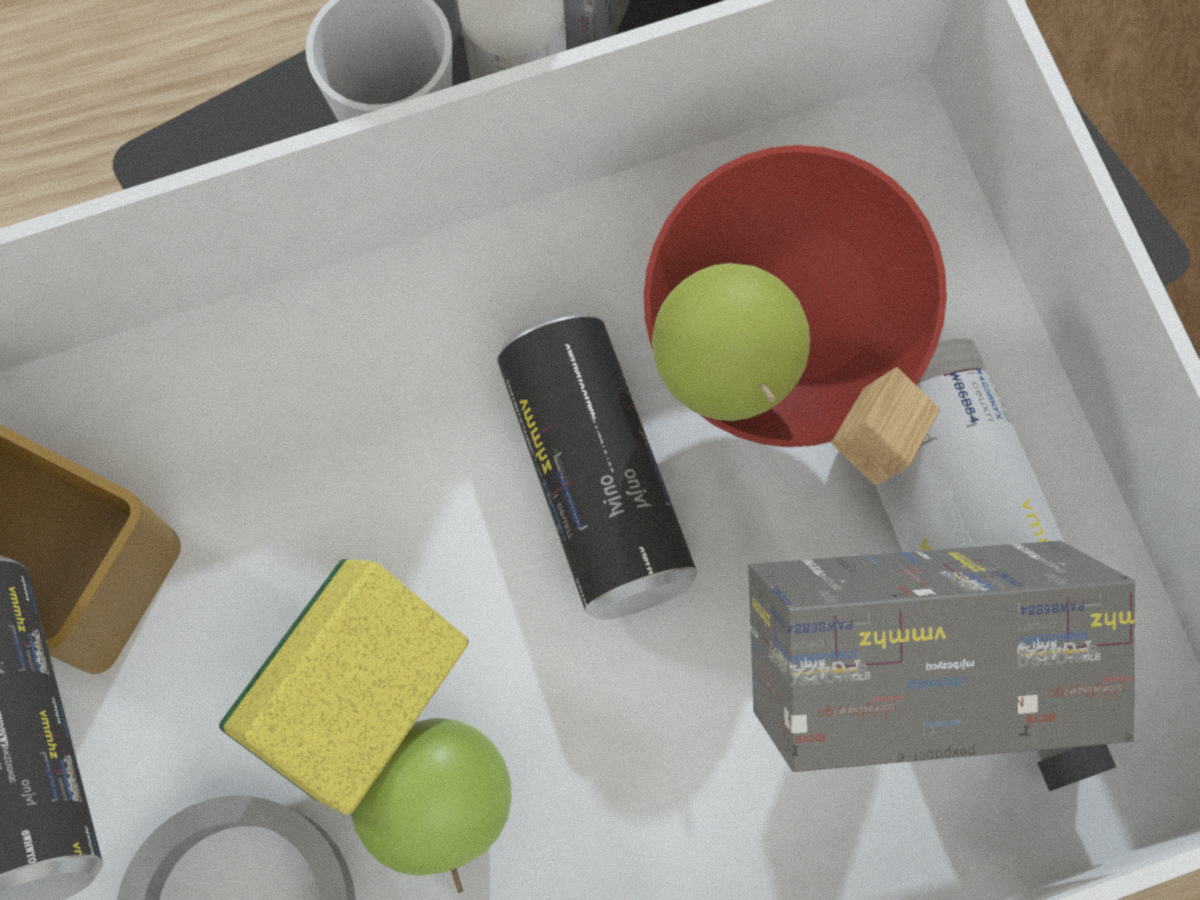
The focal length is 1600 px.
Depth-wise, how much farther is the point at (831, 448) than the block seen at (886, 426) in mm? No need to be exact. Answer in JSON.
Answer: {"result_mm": 117}
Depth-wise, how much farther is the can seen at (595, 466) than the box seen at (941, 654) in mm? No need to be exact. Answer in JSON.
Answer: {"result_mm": 117}
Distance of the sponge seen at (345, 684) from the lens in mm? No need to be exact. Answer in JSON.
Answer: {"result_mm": 643}
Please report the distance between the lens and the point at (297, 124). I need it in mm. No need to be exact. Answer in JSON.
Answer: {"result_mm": 817}
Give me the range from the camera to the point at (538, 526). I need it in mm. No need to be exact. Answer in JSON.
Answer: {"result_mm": 752}
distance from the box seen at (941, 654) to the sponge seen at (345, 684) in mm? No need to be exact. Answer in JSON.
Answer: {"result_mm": 234}
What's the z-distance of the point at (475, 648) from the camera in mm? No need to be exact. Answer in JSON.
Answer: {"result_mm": 736}
